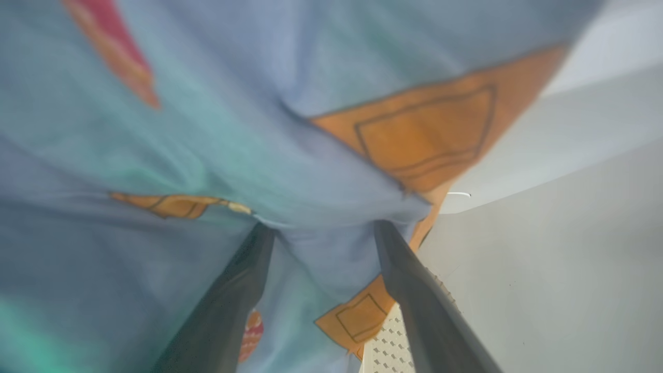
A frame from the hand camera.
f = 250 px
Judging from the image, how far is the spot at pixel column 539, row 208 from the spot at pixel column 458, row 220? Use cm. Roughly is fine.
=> around 18 cm
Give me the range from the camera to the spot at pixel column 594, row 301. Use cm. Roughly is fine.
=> around 39 cm
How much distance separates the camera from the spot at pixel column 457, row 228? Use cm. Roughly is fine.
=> around 39 cm
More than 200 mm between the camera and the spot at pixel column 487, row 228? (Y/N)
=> Y
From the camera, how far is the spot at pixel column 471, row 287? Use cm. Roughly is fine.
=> around 36 cm
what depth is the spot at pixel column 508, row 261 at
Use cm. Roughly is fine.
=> around 38 cm
